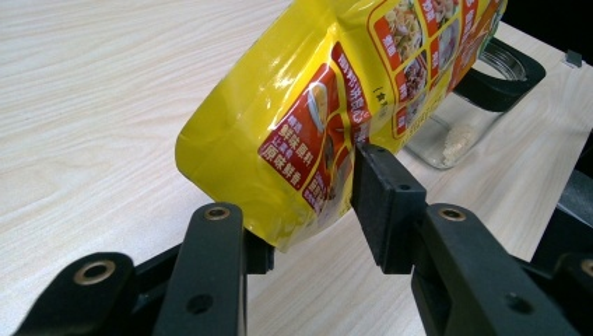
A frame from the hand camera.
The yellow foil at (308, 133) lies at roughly 9 cm from the camera.
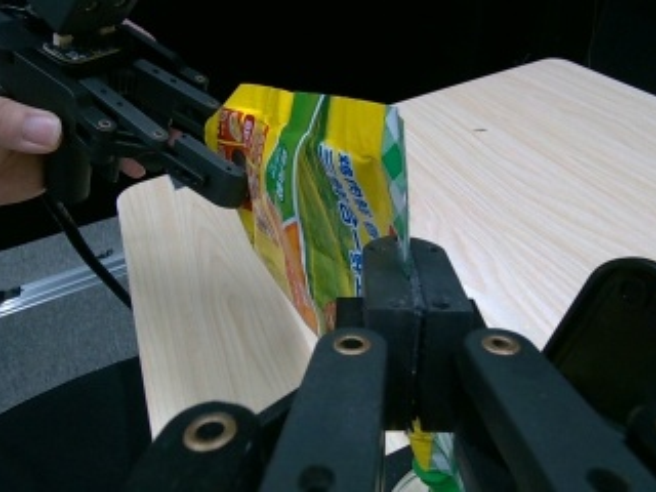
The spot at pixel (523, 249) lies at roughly 35 cm from the camera.
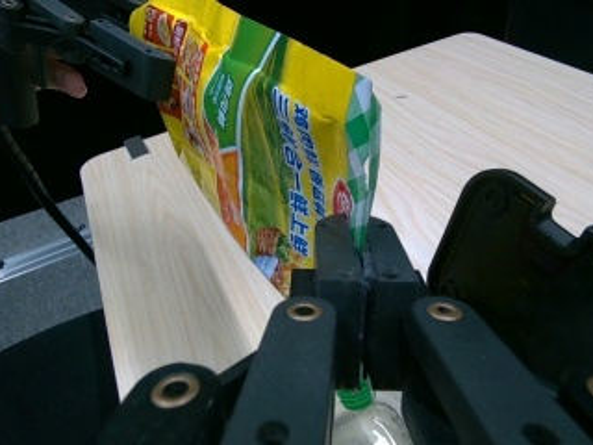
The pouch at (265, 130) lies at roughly 13 cm from the camera.
